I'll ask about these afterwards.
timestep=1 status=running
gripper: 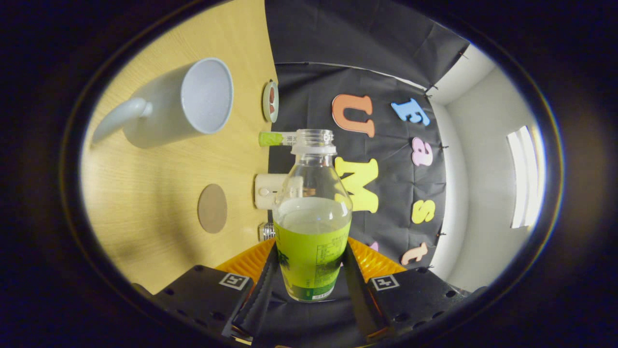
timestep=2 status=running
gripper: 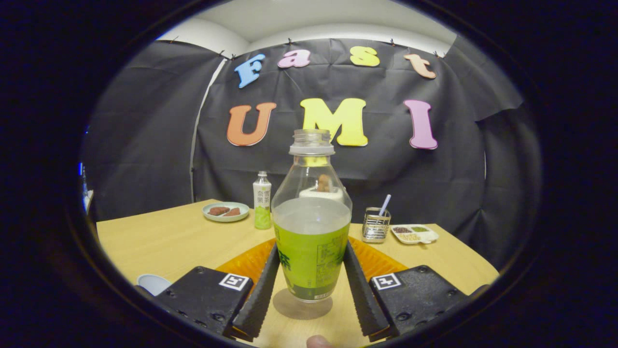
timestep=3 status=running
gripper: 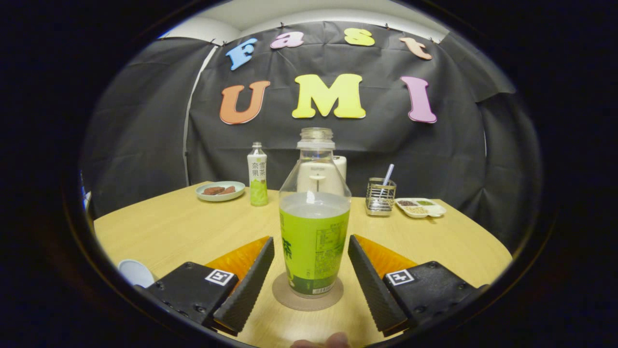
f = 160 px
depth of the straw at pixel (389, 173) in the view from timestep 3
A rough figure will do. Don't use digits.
four hundred forty-nine millimetres

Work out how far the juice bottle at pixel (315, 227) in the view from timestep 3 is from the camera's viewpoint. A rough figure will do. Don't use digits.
one hundred thirteen millimetres

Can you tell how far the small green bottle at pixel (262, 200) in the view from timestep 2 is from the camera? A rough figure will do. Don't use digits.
four hundred sixty-two millimetres

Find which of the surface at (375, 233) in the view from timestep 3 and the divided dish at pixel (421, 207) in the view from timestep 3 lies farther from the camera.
the divided dish at pixel (421, 207) in the view from timestep 3

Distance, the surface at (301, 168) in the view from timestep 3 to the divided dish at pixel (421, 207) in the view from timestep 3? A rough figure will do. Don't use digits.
four hundred sixty millimetres

